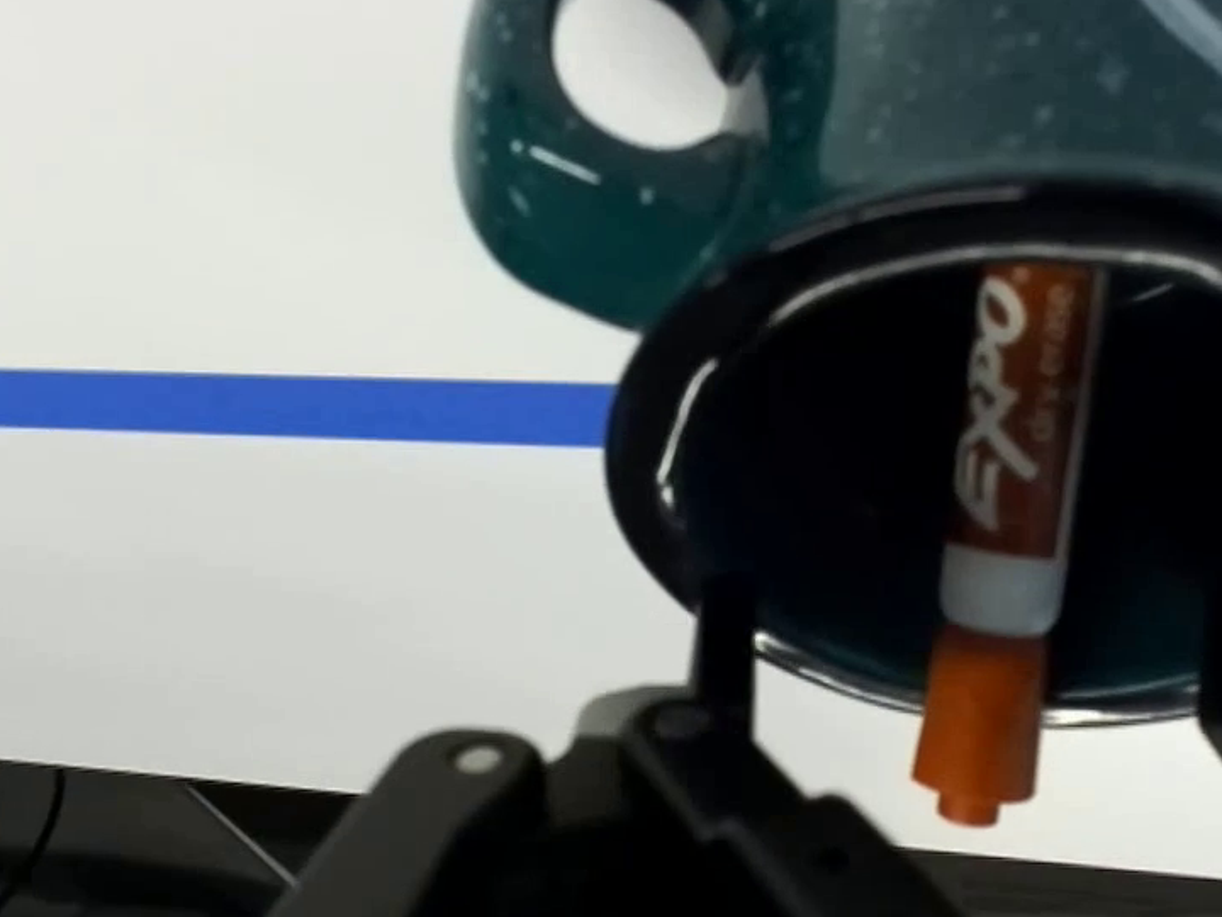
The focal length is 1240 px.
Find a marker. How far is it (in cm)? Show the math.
Position in the image: (1014, 503)
Endpoints: (951, 534), (1070, 550)
Apparent size = √((1070 - 951)² + (550 - 534)²) = 120 px
Physical size ≈ 1.6 cm
Depth = focal length × physical size / apparent size = 1240 × 1.6 / 120 = 16.5 cm
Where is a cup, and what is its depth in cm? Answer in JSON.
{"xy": [1065, 95], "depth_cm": 11.8}
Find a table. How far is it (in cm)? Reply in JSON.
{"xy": [80, 250], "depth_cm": 28.0}
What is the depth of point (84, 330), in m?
0.304
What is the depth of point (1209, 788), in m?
0.393
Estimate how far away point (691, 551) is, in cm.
16.1
